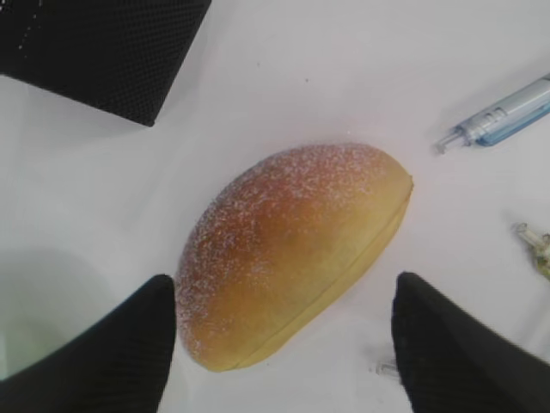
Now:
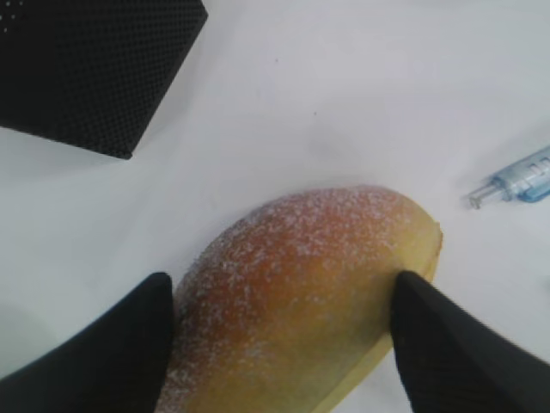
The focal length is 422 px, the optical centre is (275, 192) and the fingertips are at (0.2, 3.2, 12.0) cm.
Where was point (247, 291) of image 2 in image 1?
[253, 223]
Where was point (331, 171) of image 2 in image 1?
[321, 129]
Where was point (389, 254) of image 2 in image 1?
[365, 199]
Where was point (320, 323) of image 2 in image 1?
[308, 249]
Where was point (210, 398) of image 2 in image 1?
[225, 301]
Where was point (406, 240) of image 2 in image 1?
[380, 188]
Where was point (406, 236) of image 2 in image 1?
[381, 185]
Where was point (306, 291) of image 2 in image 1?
[298, 225]
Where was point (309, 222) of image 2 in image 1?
[303, 172]
